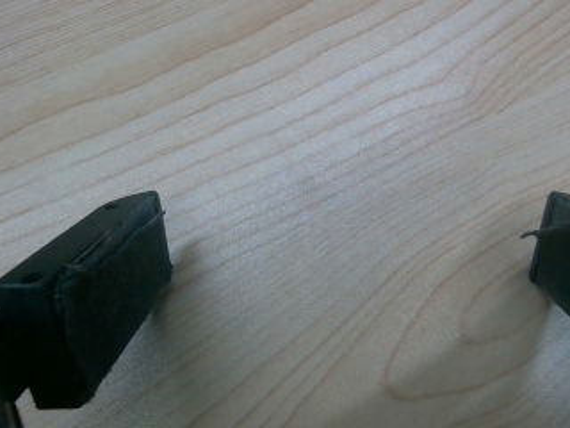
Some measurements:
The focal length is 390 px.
Which one's nearer, the surface at [554, 152] or the surface at [75, 27]? the surface at [554, 152]
Checking: how far is the surface at [447, 380] from my camera right now (centimeters)? 8.4 centimetres
which is deeper the surface at [179, 368] or the surface at [551, 61] the surface at [551, 61]
Judge whether the surface at [271, 273] lies more than 5 centimetres away from the camera. yes
